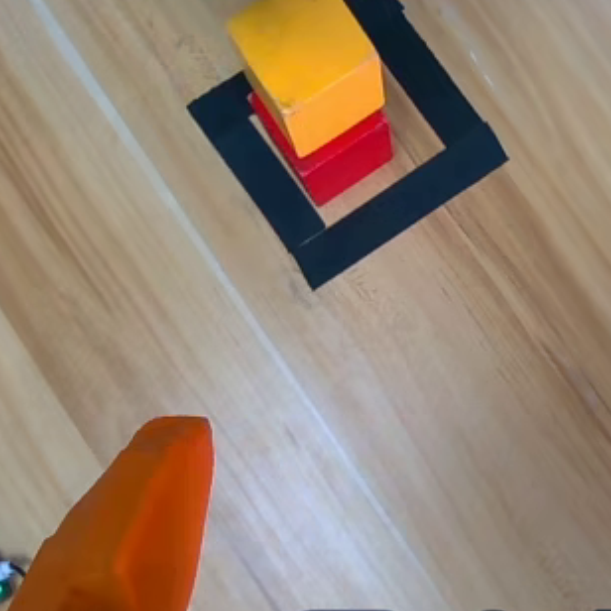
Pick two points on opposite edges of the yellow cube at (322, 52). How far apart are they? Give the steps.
Real size ≈ 4.1 cm
Opposite edges: (258, 94), (360, 28)
Size in the image = √((360 - 258)² + (94 - 28)²) = 121 px
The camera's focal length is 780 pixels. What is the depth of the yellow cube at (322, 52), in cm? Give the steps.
Distance = focal length · real size / size in the image = 780 · 4.1 / 121 = 26.4 cm
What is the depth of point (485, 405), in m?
0.33
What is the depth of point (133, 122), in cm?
34.5
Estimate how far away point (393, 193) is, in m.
0.34
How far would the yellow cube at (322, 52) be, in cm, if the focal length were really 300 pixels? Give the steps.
Distance = focal length · real size / size in the image = 300 · 4.1 / 121 = 10.2 cm
